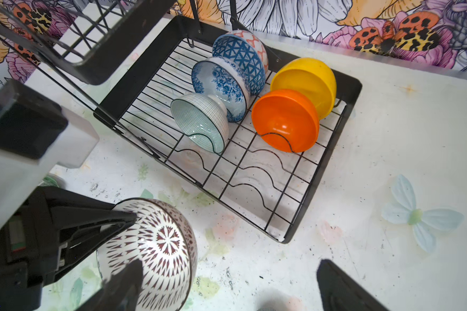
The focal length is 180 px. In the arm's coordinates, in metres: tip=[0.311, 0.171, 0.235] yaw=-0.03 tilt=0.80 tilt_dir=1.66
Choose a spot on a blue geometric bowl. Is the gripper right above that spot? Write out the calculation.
Blue geometric bowl: at (243, 57)
Where the gripper would land: (244, 244)
Error right in the image ≈ 0.010 m
Error up in the image ≈ 0.270 m
Image right, in the arm's axes = (cos(yaw), sin(yaw)) = (cos(-0.03), sin(-0.03)) = (1.000, -0.030)
Image up, in the arm's axes = (-sin(yaw), cos(yaw)) = (0.030, 1.000)
Move = error right × image right + error up × image up = 0.010 × (1.000, -0.030) + 0.270 × (0.030, 1.000) = (0.018, 0.270) m
New position = tip + move = (0.311, 0.171) + (0.018, 0.270) = (0.329, 0.441) m
Distance to move = √(0.018² + 0.270²) = 0.271 m
Lined up (within 0.02 m)? 0.271 ≥ 0.02, so no
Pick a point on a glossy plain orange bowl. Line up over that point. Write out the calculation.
Glossy plain orange bowl: at (284, 117)
Where the gripper would land: (244, 244)
Error right in the image ≈ 0.076 m
Error up in the image ≈ 0.194 m
Image right, in the arm's axes = (cos(yaw), sin(yaw)) = (cos(-0.03), sin(-0.03)) = (1.000, -0.030)
Image up, in the arm's axes = (-sin(yaw), cos(yaw)) = (0.030, 1.000)
Move = error right × image right + error up × image up = 0.076 × (1.000, -0.030) + 0.194 × (0.030, 1.000) = (0.082, 0.192) m
New position = tip + move = (0.311, 0.171) + (0.082, 0.192) = (0.393, 0.363) m
Distance to move = √(0.082² + 0.192²) = 0.209 m
Lined up before moving (within 0.02 m)? 0.209 ≥ 0.02, so no
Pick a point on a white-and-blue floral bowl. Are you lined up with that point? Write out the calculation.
White-and-blue floral bowl: at (220, 81)
Where the gripper would land: (244, 244)
Error right in the image ≈ -0.039 m
Error up in the image ≈ 0.285 m
Image right, in the arm's axes = (cos(yaw), sin(yaw)) = (cos(-0.03), sin(-0.03)) = (1.000, -0.030)
Image up, in the arm's axes = (-sin(yaw), cos(yaw)) = (0.030, 1.000)
Move = error right × image right + error up × image up = -0.039 × (1.000, -0.030) + 0.285 × (0.030, 1.000) = (-0.030, 0.286) m
New position = tip + move = (0.311, 0.171) + (-0.030, 0.286) = (0.281, 0.457) m
Distance to move = √((-0.030)² + 0.286²) = 0.288 m
Lined up (within 0.02 m)? 0.288 ≥ 0.02, so no
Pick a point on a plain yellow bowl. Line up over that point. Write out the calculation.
Plain yellow bowl: at (306, 79)
Where the gripper would land: (244, 244)
Error right in the image ≈ 0.111 m
Error up in the image ≈ 0.238 m
Image right, in the arm's axes = (cos(yaw), sin(yaw)) = (cos(-0.03), sin(-0.03)) = (1.000, -0.030)
Image up, in the arm's axes = (-sin(yaw), cos(yaw)) = (0.030, 1.000)
Move = error right × image right + error up × image up = 0.111 × (1.000, -0.030) + 0.238 × (0.030, 1.000) = (0.118, 0.235) m
New position = tip + move = (0.311, 0.171) + (0.118, 0.235) = (0.429, 0.406) m
Distance to move = √(0.118² + 0.235²) = 0.263 m
Lined up before moving (within 0.02 m)? 0.263 ≥ 0.02, so no
